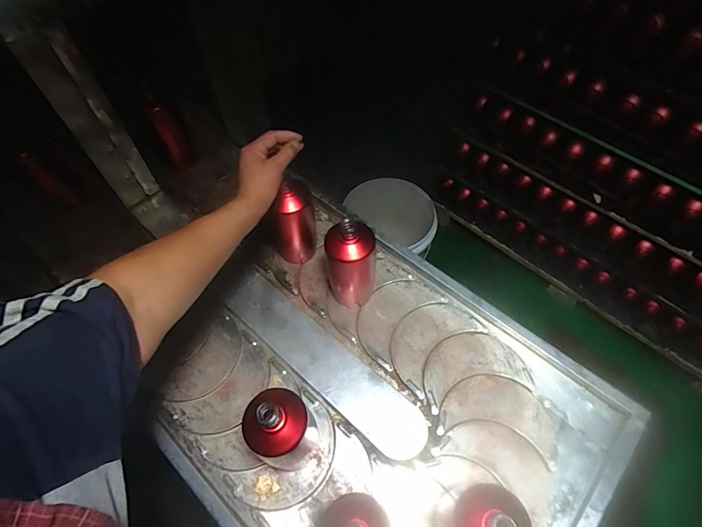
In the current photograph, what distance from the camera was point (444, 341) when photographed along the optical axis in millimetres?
704

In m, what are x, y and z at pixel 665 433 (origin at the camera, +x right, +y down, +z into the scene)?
(1.026, 0.556, 1.304)

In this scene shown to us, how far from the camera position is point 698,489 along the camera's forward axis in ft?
4.019

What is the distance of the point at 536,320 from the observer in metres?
1.515

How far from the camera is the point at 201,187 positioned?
928 mm

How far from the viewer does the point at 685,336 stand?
1199 mm

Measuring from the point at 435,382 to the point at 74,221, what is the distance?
778 millimetres

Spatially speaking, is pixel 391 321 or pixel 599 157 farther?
pixel 599 157

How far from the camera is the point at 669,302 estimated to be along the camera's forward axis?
1184 mm

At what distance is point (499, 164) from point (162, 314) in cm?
119.5

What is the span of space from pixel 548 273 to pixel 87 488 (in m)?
1.493

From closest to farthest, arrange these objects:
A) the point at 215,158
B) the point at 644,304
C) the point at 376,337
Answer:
the point at 376,337 → the point at 215,158 → the point at 644,304

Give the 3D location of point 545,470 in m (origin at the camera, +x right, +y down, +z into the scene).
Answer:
(0.285, 0.304, 0.585)

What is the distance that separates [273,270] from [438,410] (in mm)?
396

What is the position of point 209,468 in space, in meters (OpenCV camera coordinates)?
(-0.214, 0.310, 0.606)

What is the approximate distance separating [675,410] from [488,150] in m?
1.043

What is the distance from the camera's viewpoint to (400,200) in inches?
53.09

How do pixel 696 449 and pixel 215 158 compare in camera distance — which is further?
pixel 696 449

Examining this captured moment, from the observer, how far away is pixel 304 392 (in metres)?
0.656

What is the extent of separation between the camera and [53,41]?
627 millimetres

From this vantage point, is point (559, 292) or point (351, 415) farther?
point (559, 292)

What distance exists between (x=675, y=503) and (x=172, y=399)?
5.051 feet

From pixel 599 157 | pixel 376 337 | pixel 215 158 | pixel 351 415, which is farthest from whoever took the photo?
pixel 599 157
